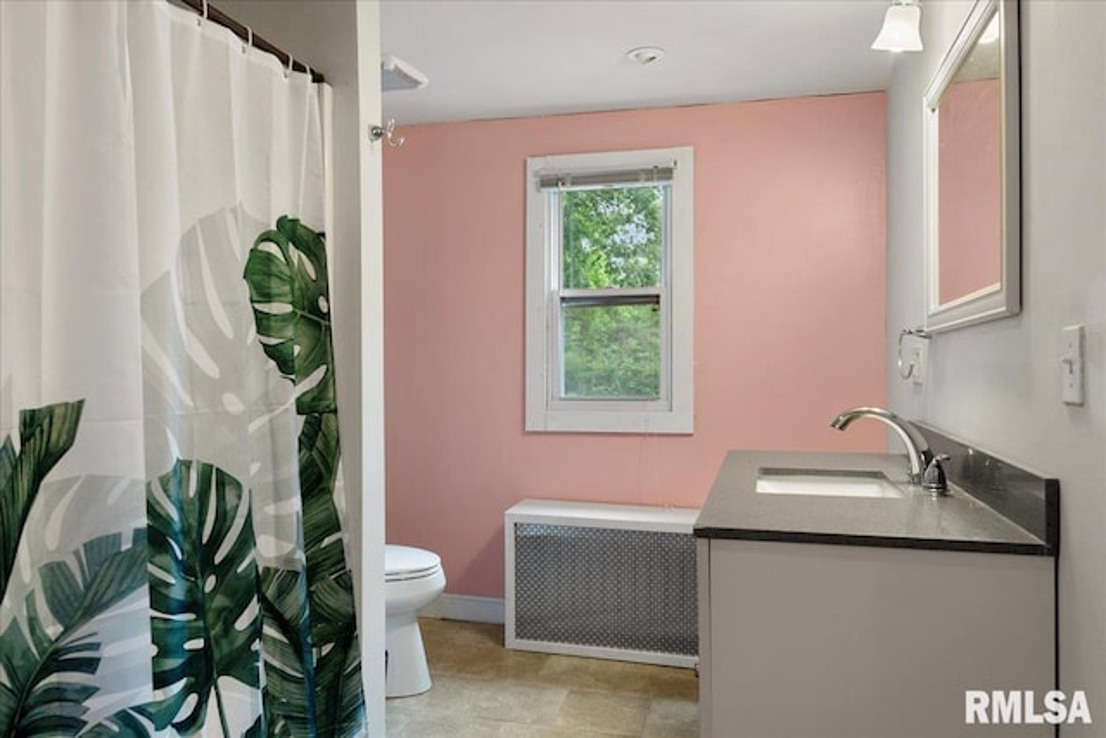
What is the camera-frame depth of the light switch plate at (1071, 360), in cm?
114.4
